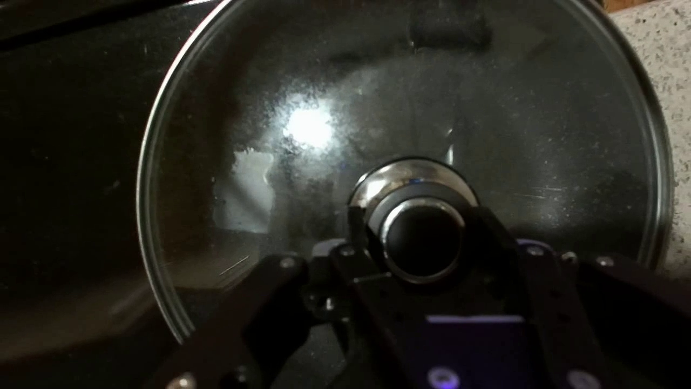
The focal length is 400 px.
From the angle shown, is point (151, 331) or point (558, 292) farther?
point (151, 331)

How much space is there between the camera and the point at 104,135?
0.271 m

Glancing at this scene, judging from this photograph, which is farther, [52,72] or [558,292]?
[52,72]

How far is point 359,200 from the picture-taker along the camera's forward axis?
0.556 feet

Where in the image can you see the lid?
[519, 135]

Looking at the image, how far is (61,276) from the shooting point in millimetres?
284

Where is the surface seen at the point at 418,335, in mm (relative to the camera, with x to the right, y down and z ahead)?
(14, 29, 81)

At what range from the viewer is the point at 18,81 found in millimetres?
267

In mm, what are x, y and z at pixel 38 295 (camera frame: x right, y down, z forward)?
(-223, 72, 286)

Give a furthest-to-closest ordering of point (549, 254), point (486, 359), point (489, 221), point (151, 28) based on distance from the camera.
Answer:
point (151, 28)
point (489, 221)
point (549, 254)
point (486, 359)

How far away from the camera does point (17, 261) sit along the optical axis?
283mm

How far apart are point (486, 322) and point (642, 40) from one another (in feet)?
1.076

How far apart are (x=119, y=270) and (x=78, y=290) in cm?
3.4

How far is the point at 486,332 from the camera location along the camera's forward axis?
0.093 metres

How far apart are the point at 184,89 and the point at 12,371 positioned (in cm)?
26.1

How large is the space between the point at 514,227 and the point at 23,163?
0.336m

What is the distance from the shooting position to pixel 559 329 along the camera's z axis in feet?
0.276

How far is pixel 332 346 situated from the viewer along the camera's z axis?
0.873ft
